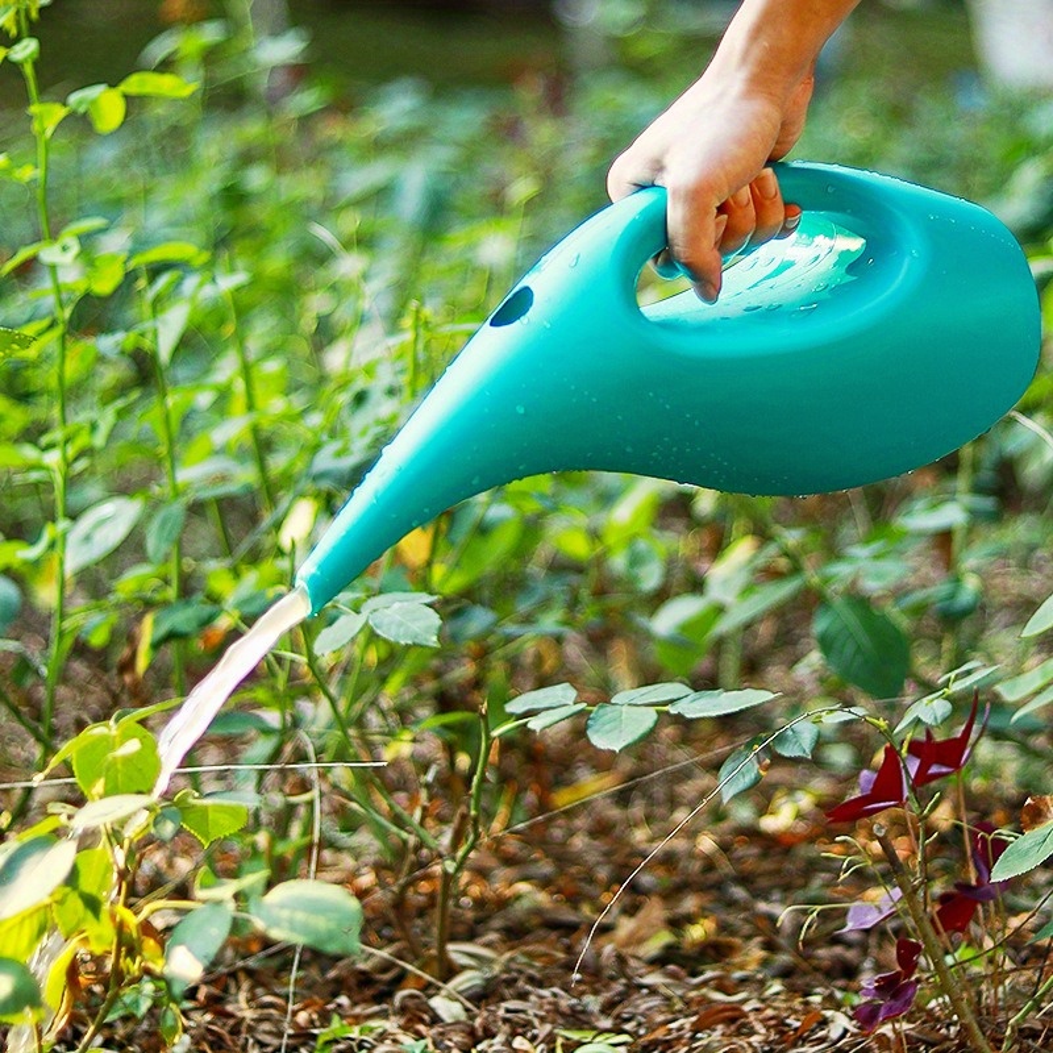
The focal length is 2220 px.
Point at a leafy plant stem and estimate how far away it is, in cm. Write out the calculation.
Position in the image: (61, 402)
Edges: (24, 7), (45, 760)
Size in the image = √((45 − 24)² + (760 − 7)²) = 753 px
Physical size ≈ 41.2 cm
Distance from the camera = focal length × physical size ÷ size in the image = 2220 × 41.2 ÷ 753 = 121.5 cm
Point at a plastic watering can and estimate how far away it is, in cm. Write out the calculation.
Position in the image: (729, 369)
Edges: (303, 564), (1029, 279)
Size in the image = √((1029 − 303)² + (564 − 279)²) = 780 px
Physical size ≈ 37.4 cm
Distance from the camera = focal length × physical size ÷ size in the image = 2220 × 37.4 ÷ 780 = 106.4 cm
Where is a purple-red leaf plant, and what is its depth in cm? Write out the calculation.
Position in the image: (953, 903)
Edges: (895, 1016), (974, 693)
Size in the image = √((974 − 895)² + (1016 − 693)²) = 333 px
Physical size ≈ 16.0 cm
Distance from the camera = focal length × physical size ÷ size in the image = 2220 × 16.0 ÷ 333 = 106.7 cm
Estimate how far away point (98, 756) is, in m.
0.963
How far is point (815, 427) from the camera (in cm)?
107.2
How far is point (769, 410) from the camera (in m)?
1.062
